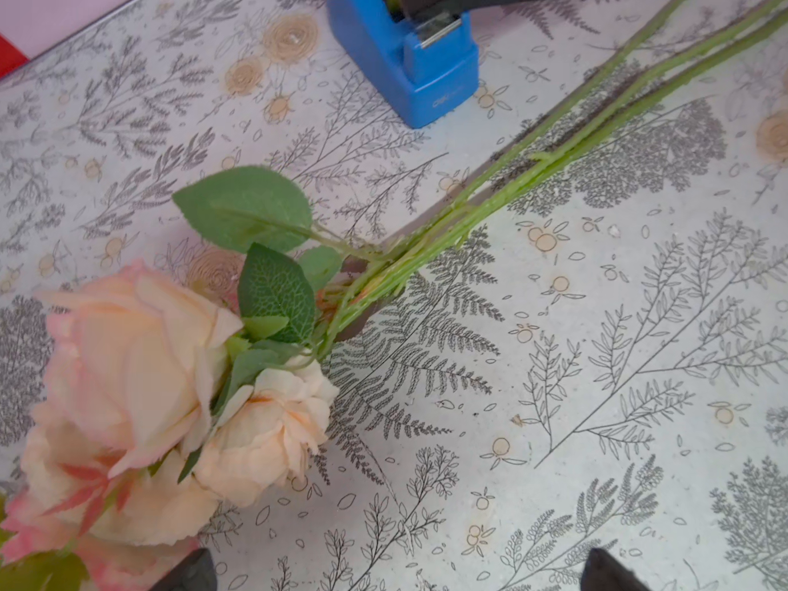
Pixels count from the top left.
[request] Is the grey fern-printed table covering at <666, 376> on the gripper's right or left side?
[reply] right
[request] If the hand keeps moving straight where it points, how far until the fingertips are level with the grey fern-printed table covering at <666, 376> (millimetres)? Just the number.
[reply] 97
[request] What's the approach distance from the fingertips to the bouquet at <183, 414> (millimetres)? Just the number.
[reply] 38
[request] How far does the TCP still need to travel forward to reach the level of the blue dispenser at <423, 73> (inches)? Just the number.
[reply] 7.3
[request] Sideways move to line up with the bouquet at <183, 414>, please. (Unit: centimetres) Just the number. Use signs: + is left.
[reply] +7.1
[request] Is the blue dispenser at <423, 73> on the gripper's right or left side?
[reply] right
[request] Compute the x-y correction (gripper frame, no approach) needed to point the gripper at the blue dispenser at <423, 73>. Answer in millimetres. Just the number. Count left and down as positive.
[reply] [-10, -117]
